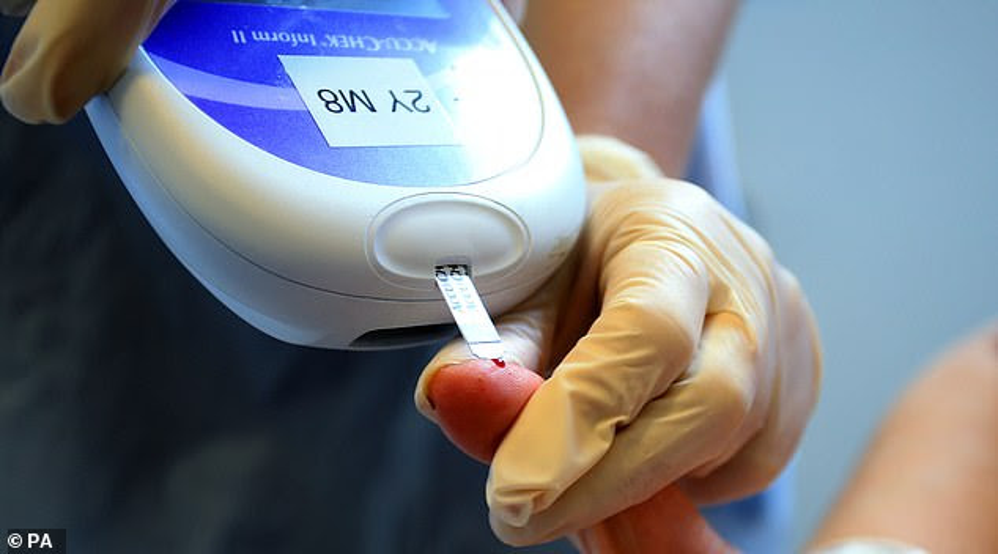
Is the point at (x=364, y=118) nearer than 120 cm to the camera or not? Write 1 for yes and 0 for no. 1
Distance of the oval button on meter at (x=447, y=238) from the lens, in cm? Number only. 47.8
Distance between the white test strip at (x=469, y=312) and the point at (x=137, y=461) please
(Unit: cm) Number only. 12.0
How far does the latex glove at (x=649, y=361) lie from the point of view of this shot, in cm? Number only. 46.2
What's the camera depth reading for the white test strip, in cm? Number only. 47.3
